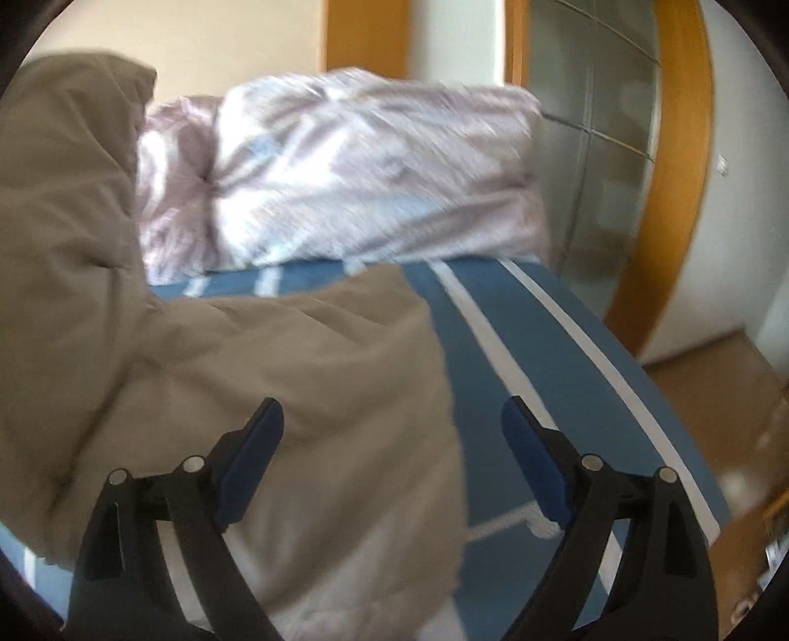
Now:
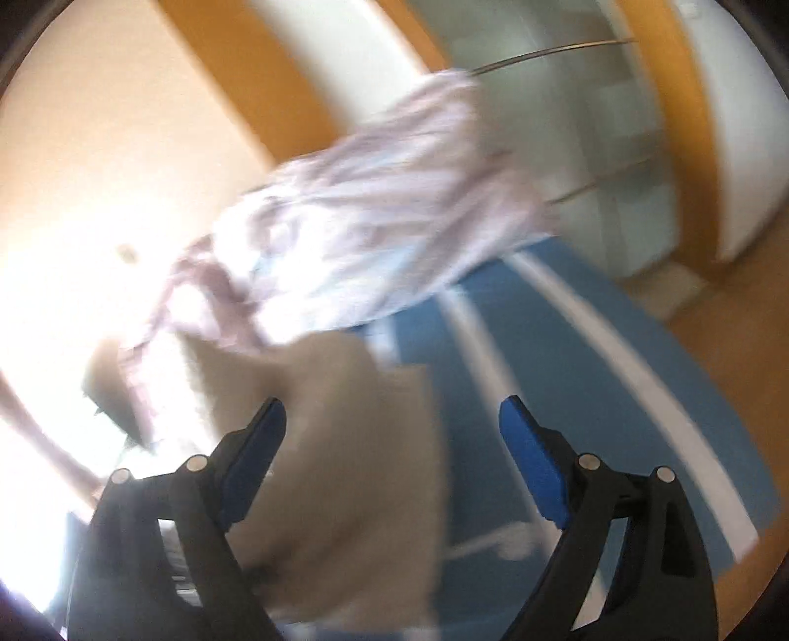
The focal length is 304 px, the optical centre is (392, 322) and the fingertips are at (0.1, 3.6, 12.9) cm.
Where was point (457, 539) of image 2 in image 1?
[476, 520]
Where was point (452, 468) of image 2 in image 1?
[465, 452]
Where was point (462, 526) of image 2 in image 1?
[479, 506]
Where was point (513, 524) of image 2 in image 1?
[534, 502]
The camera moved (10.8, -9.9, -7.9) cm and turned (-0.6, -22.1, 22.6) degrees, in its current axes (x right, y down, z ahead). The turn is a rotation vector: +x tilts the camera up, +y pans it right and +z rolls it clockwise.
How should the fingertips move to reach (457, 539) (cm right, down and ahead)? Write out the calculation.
In image 1: (476, 520)
Lens distortion: noticeable, but triangulation still works here
Corrected for the turn = (476, 520) rotated by (0.6, 22.1, -22.6) degrees = (720, 483)
Disparity in x = 720 − 457 = 263 px
Pixels from centre = 720 − 392 = 328 px
Depth = (focal length × move right − pixels from centre × move ahead) ÷ disparity = (304 × 10.8 − 328 × (-7.9)) ÷ 263 = (3283.2 − (-2591.2)) ÷ 263 = 5874.4 ÷ 263 = 22.3 cm
Right of the camera ≈ 6.0 cm
Down from the camera ≈ 19.9 cm
Offset = (right, down, depth) − fingertips = (6.0, 19.9, 22.3) − (0.1, 3.6, 12.9) = (5.9, 16.3, 9.4) cm
If I closed now, would that point be between the fingertips? no
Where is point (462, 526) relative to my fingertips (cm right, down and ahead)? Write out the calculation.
In image 1: (479, 506)
Lens distortion: noticeable, but triangulation still works here
Corrected for the turn = (479, 506) rotated by (0.6, 22.1, -22.6) degrees = (717, 465)
Disparity in x = 717 − 462 = 255 px
Pixels from centre = 717 − 392 = 325 px
Depth = (focal length × move right − pixels from centre × move ahead) ÷ disparity = (304 × 10.8 − 325 × (-7.9)) ÷ 255 = (3283.2 − (-2567.5)) ÷ 255 = 5850.7 ÷ 255 = 22.9 cm
Right of the camera ≈ 6.4 cm
Down from the camera ≈ 18.8 cm
Offset = (right, down, depth) − fingertips = (6.4, 18.8, 22.9) − (0.1, 3.6, 12.9) = (6.3, 15.2, 10.0) cm
If I closed now, would that point be between the fingertips? no
